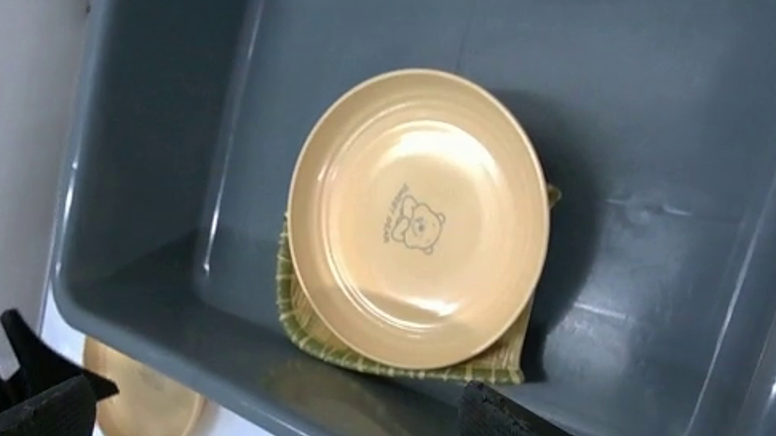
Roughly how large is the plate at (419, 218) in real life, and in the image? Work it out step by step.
Physical span ≈ 19.4 cm
Edge pixels: (418, 69), (418, 368)
Span in the image = 368 - 69 = 299 px
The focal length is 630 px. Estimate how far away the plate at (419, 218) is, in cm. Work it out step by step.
Distance from the camera = focal length · physical span / span in the image = 630 · 19.4 / 299 = 40.9 cm
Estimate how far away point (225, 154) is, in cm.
59.6
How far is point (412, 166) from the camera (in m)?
0.423
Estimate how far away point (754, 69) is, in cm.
34.7
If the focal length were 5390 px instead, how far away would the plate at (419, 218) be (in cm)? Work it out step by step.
Distance from the camera = focal length · physical span / span in the image = 5390 · 19.4 / 299 = 349.7 cm
